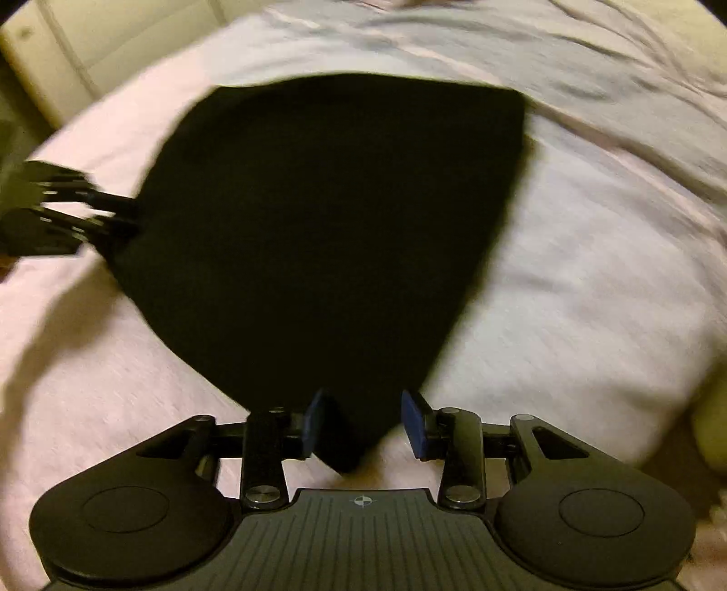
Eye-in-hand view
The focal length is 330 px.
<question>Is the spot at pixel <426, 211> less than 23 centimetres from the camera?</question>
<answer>Yes</answer>
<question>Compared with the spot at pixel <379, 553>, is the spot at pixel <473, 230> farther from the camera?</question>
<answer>Yes</answer>
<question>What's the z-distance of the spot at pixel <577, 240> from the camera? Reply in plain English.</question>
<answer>I'd estimate 15.3 centimetres.</answer>
